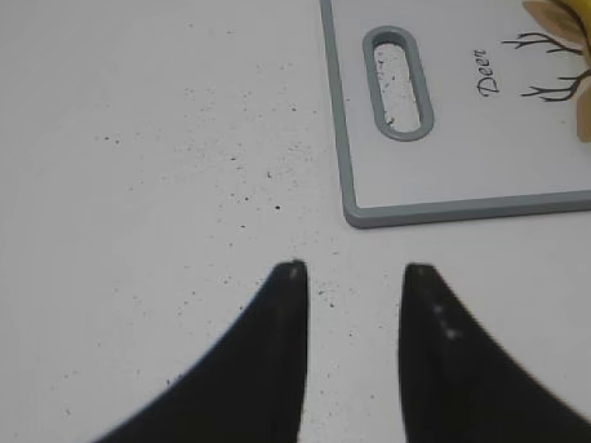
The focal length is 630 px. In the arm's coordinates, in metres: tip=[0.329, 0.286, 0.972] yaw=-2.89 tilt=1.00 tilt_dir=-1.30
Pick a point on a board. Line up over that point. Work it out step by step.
Board: pixel (352, 85)
Spot straight below the gripper: below the picture
Error right in the picture ~ -0.003 m
Error up in the picture ~ 0.254 m
Picture right, in the arm's axes = (cos(yaw), sin(yaw)) = (cos(-2.89), sin(-2.89)) = (-0.969, -0.249)
Picture up, in the arm's axes = (-sin(yaw), cos(yaw)) = (0.249, -0.969)
Move = error right * picture right + error up * picture up = -0.003 * (-0.969, -0.249) + 0.254 * (0.249, -0.969) = (0.066, -0.245) m
New position = tip + move = (0.329, 0.286) + (0.066, -0.245) = (0.395, 0.041) m
Length of the move = sqrt(0.066**2 + (-0.245)**2) = 0.254 m
Lined up to begin with (within 0.02 m)? 0.254 >= 0.02, so no
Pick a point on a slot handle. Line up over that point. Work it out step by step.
Slot handle: pixel (398, 83)
Spot straight below the gripper: below the picture
Error right in the picture ~ 0.029 m
Error up in the picture ~ 0.259 m
Picture right, in the arm's axes = (cos(yaw), sin(yaw)) = (cos(-2.89), sin(-2.89)) = (-0.969, -0.249)
Picture up, in the arm's axes = (-sin(yaw), cos(yaw)) = (0.249, -0.969)
Move = error right * picture right + error up * picture up = 0.029 * (-0.969, -0.249) + 0.259 * (0.249, -0.969) = (0.036, -0.258) m
New position = tip + move = (0.329, 0.286) + (0.036, -0.258) = (0.365, 0.028) m
Length of the move = sqrt(0.036**2 + (-0.258)**2) = 0.260 m
Lined up to begin with (within 0.02 m)? 0.260 >= 0.02, so no
